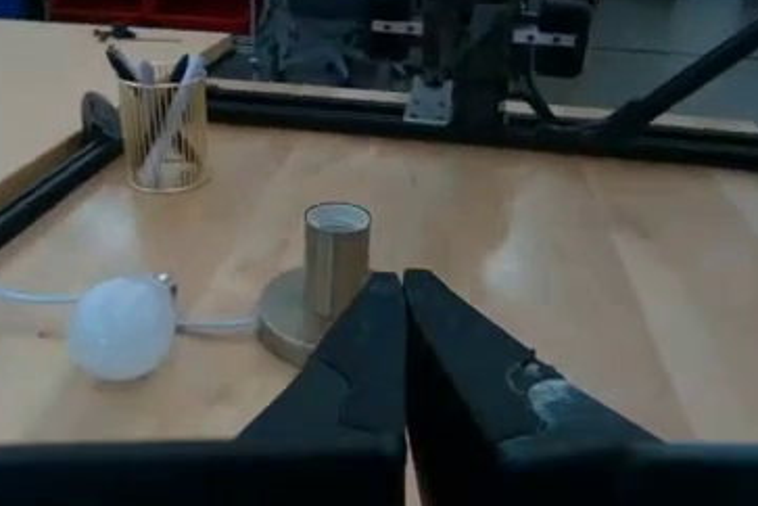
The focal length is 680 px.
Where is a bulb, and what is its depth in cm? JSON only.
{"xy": [120, 329], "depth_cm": 37.0}
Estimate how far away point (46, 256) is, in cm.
52.3
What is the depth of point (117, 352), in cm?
36.9
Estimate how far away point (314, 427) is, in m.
0.06
